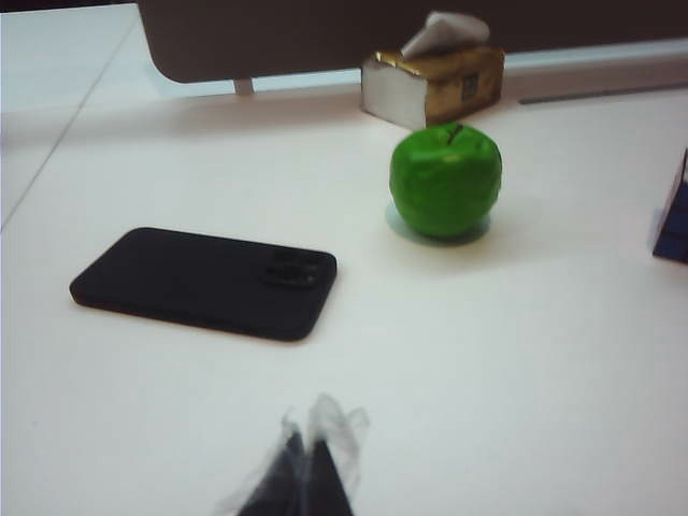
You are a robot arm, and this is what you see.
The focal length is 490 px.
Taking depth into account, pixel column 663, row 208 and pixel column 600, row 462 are 9.9 in apart.
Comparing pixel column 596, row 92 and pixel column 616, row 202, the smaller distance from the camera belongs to pixel column 616, row 202.
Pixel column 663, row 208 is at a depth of 15.3 in.
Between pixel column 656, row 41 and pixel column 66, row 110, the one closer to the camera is pixel column 66, row 110.
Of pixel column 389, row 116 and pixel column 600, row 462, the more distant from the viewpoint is pixel column 389, row 116.
